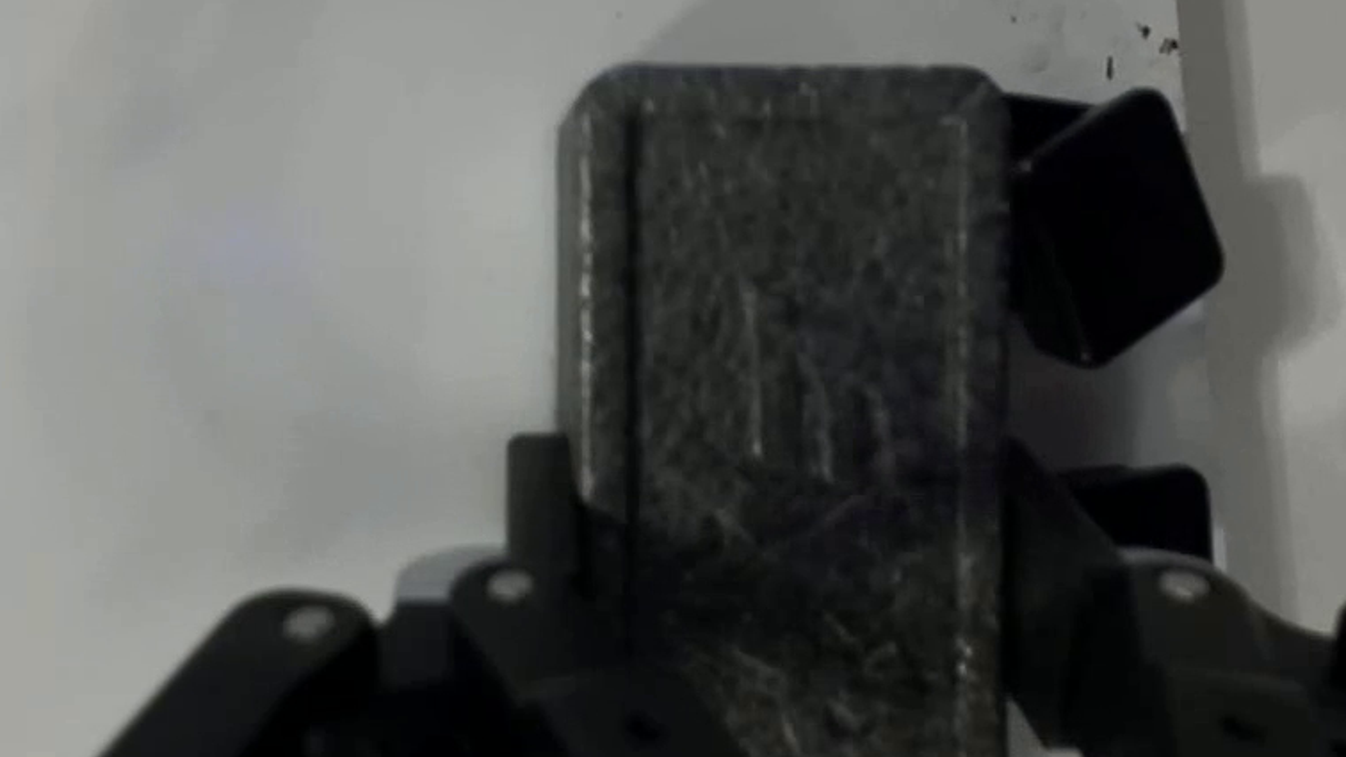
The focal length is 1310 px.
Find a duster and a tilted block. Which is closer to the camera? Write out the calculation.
Duster: at (796, 312), depth ≈ 15.2 cm
Tilted block: at (1115, 232), depth ≈ 18.9 cm
Comparison: 15.2 < 18.9
Closer to the camera: duster
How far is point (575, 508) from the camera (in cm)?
14.4
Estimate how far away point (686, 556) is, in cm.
15.0
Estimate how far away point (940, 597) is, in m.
0.150
